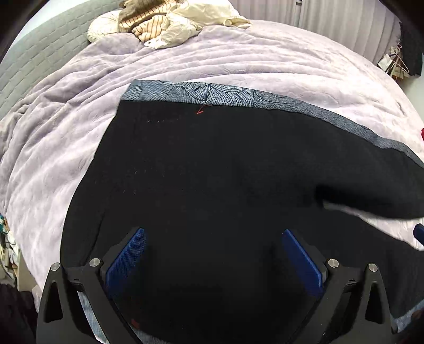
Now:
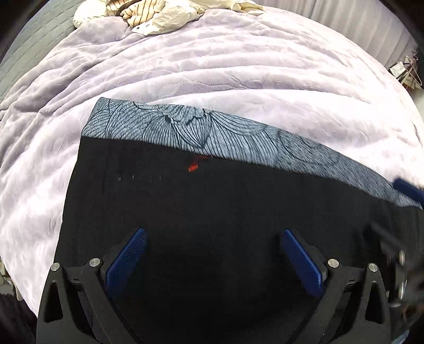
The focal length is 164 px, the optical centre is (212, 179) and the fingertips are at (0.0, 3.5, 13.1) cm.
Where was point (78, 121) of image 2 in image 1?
[113, 97]
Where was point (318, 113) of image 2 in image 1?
[287, 83]
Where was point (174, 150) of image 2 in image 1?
[187, 104]
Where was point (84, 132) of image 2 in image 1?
[123, 97]
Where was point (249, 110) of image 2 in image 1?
[235, 84]
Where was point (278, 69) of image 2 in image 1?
[259, 62]
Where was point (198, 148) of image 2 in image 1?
[202, 101]
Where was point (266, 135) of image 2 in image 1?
[246, 92]
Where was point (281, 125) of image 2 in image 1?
[257, 89]
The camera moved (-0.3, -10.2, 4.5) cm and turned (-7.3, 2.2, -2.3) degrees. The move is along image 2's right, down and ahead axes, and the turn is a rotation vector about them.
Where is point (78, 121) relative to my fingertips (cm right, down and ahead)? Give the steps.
In image 1: (113, 97)
Lens distortion: too large to triangulate
Depth ≈ 14.6 cm
Right of the camera ≈ -16.9 cm
Down from the camera ≈ -7.4 cm
Offset = (right, down, depth) - fingertips = (-16.9, -7.4, 14.6) - (0.0, 3.5, 13.1) = (-16.9, -10.9, 1.5) cm
Between the fingers? no
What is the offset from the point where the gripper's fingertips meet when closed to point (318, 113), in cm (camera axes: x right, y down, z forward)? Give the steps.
In image 1: (287, 83)
Lens distortion: too large to triangulate
Depth ≈ 15.0 cm
Right of the camera ≈ 12.5 cm
Down from the camera ≈ -7.8 cm
Offset = (right, down, depth) - fingertips = (12.5, -7.8, 15.0) - (0.0, 3.5, 13.1) = (12.5, -11.3, 1.9) cm
Between the fingers? no
